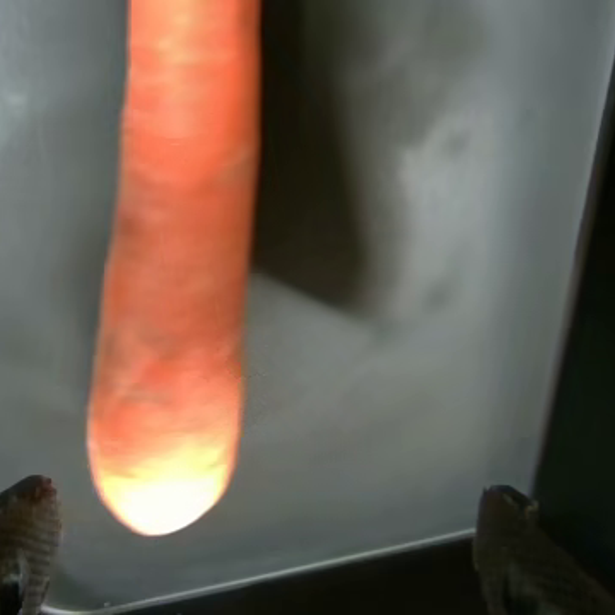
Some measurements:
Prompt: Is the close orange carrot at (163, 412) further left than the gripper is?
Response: Yes

